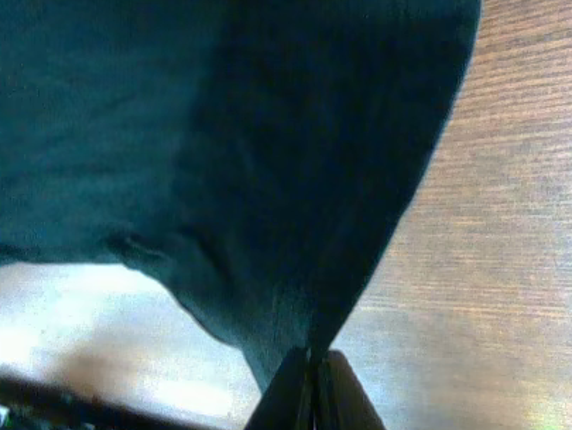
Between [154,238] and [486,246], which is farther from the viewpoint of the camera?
[154,238]

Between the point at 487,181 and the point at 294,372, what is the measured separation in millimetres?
107

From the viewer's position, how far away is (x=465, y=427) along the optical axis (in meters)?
0.229

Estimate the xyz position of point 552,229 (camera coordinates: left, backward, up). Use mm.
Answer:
(-91, -151, -5)

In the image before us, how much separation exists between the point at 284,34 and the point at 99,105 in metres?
0.091

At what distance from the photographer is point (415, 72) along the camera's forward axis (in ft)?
0.412

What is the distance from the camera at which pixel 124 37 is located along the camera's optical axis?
16.1 centimetres

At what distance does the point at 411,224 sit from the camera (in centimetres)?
17.7

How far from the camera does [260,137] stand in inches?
6.33

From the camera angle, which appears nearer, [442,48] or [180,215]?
[442,48]

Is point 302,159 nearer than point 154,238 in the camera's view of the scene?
Yes

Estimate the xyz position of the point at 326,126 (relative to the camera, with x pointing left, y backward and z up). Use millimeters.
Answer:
(-13, -146, 28)

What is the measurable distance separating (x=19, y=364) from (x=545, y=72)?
0.558 metres

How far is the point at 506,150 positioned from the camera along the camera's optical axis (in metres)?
0.144

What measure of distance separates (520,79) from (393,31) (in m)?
0.043

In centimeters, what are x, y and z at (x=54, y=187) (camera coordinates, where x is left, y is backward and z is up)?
(11.4, -23.3, 1.4)

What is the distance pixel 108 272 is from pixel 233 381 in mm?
109

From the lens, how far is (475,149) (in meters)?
0.149

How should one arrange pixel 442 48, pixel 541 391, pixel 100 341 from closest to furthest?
pixel 442 48, pixel 541 391, pixel 100 341

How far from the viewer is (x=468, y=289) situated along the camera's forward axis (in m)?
0.181

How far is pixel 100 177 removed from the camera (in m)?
0.213

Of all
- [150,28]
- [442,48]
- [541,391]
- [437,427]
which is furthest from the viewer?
[437,427]

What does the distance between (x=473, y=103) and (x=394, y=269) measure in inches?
3.12
